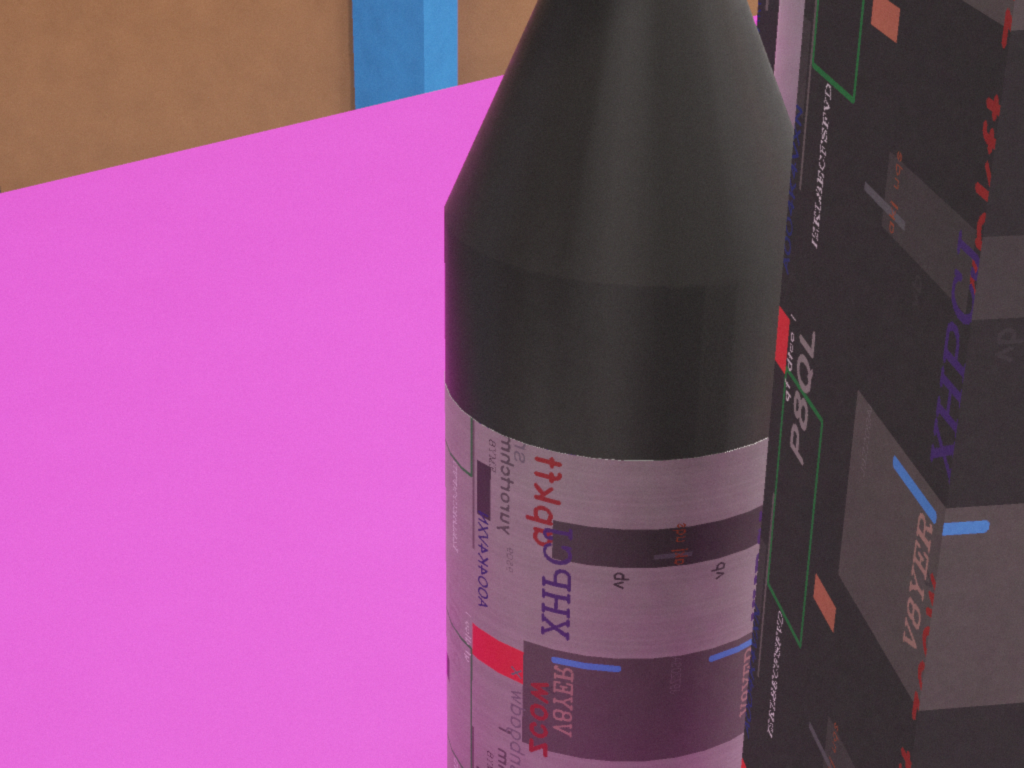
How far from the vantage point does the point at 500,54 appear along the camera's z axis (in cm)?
283.1

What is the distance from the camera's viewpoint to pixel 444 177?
93.8 centimetres

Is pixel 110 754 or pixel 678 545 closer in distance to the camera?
pixel 678 545

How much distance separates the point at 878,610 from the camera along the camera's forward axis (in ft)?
0.611

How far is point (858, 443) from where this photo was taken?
0.623 ft

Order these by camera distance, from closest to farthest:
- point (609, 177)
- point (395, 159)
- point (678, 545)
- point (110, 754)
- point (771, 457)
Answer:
point (771, 457) → point (609, 177) → point (678, 545) → point (110, 754) → point (395, 159)

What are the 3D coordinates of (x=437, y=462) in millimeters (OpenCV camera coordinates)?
(-28, 29, 645)

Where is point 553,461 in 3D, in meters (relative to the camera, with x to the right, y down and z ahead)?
(0.008, 0.015, 0.333)

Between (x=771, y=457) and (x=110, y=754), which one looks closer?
(x=771, y=457)

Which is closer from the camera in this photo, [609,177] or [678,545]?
[609,177]

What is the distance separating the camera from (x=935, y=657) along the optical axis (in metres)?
0.173

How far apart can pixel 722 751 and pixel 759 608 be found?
5.57 inches

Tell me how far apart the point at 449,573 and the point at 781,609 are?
0.159 metres

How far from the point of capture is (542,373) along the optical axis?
0.327 meters

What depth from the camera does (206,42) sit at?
2.816m

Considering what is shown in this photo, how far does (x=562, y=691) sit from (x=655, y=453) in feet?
0.191

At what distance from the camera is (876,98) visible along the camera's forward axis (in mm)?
179

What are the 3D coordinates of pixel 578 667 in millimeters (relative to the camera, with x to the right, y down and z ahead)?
(13, 57, 351)

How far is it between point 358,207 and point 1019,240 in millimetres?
754

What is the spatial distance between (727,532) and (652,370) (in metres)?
0.041

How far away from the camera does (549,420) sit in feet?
1.083

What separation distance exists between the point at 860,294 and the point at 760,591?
0.059 m

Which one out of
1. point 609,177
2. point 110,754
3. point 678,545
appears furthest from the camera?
point 110,754
